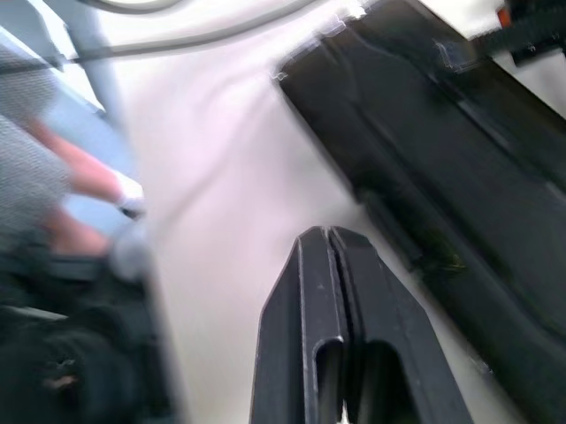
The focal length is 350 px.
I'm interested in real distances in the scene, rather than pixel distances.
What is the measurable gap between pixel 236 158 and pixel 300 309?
154 mm

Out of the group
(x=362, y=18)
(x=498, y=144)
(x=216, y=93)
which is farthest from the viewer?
(x=216, y=93)

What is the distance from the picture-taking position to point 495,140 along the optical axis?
0.436 feet

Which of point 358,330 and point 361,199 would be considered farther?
point 361,199

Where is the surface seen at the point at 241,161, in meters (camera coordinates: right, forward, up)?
(-0.021, 0.204, 0.030)

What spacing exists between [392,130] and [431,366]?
4.43 inches

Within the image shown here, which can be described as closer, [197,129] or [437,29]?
[437,29]

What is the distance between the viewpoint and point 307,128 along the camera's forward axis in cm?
16.8

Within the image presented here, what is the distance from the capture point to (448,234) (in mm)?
126

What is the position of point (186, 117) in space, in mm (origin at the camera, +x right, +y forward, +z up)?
(-61, 229, 62)

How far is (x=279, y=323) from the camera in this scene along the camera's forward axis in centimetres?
6.2

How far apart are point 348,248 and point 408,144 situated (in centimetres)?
8.5

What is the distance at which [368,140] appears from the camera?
151 mm

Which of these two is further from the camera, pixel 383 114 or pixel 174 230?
pixel 174 230

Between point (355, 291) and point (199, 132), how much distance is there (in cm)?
18.2

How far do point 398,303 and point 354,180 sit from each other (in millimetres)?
89

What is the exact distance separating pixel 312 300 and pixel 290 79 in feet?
0.462

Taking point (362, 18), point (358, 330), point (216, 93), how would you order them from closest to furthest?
point (358, 330), point (362, 18), point (216, 93)

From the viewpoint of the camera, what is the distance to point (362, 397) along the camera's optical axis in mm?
63

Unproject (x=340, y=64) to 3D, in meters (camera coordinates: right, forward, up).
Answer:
(0.030, 0.170, 0.072)

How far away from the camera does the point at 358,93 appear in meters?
0.160

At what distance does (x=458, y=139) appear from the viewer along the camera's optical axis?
0.137 m

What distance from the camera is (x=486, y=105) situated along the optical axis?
0.138 metres
